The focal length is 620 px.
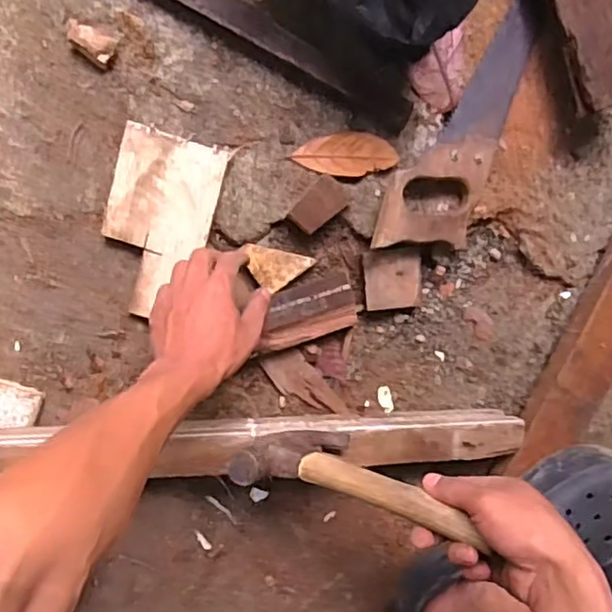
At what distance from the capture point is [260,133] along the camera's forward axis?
65.0 cm

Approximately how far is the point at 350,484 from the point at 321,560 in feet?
0.729

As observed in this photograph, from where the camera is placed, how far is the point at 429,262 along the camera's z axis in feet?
2.202

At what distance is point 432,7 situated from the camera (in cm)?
51.0

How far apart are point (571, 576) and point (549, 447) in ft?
0.937

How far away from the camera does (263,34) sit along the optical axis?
630 millimetres

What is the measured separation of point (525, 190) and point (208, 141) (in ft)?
1.077

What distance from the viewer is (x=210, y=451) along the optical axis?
589 millimetres

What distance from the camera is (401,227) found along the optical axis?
0.621 meters

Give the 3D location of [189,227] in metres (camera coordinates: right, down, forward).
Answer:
(-0.112, -0.069, 0.626)

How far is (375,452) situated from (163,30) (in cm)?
45.6

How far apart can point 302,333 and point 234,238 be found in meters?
0.118

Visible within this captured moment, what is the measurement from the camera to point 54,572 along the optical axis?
29.6 cm

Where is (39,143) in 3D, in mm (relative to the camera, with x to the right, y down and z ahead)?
(-256, -149, 635)

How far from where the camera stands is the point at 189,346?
504 mm

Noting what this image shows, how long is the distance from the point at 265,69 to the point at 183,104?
0.087 metres

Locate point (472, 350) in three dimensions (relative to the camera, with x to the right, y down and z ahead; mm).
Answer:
(184, 55, 681)

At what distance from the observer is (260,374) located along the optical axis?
0.671 metres
